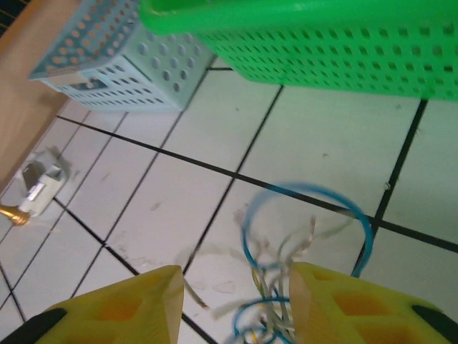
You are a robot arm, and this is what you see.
### Estimate how much forward motion is left before the fingertips come level with the basket at (105,61).
Options: 6.6 inches | 4.3 inches
6.6 inches

### how far left or right do the fingers have to go to be in line with the basket at (105,61)
Options: 3.9 inches to the left | 3.9 inches to the right
3.9 inches to the left

